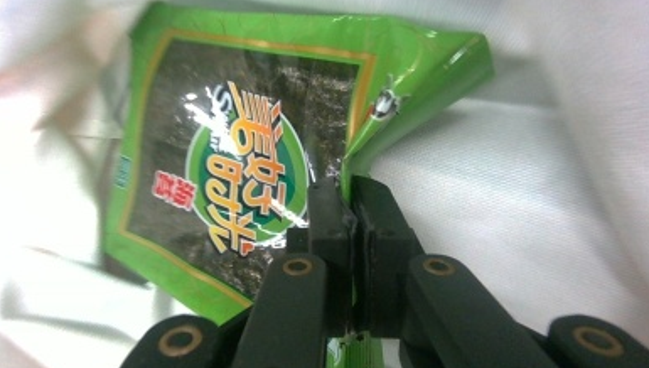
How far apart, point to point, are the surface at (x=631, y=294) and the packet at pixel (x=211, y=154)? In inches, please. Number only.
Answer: 4.7
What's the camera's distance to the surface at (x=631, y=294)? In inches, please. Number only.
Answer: 3.7
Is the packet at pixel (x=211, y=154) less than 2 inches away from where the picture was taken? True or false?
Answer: false
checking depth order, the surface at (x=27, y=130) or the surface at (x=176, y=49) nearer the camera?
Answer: surface at (x=176, y=49)
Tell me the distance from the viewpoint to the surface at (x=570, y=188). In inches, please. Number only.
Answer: 4.0
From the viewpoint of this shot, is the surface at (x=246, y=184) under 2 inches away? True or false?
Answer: false
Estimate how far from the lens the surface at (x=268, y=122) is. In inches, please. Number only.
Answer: 3.8
